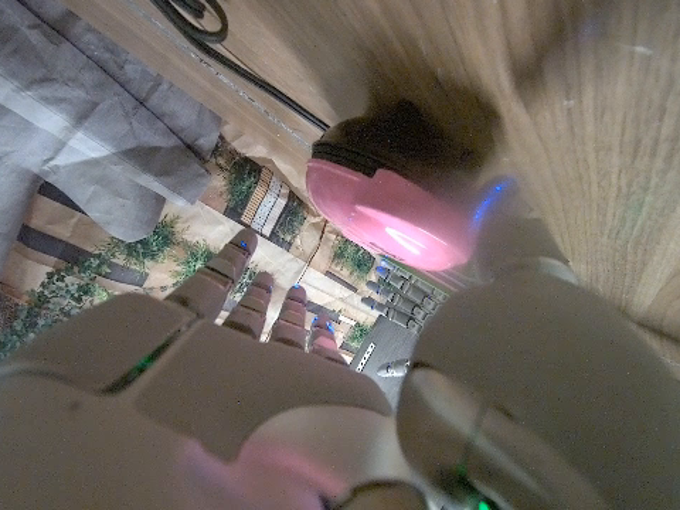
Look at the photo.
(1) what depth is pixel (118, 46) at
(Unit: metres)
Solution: 0.454 metres
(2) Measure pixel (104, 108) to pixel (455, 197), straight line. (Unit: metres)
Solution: 0.560 metres
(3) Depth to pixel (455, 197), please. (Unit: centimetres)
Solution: 15.4 centimetres
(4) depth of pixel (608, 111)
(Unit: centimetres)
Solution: 11.8 centimetres
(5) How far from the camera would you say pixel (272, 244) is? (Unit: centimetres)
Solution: 75.1 centimetres
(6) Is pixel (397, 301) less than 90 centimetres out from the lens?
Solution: yes
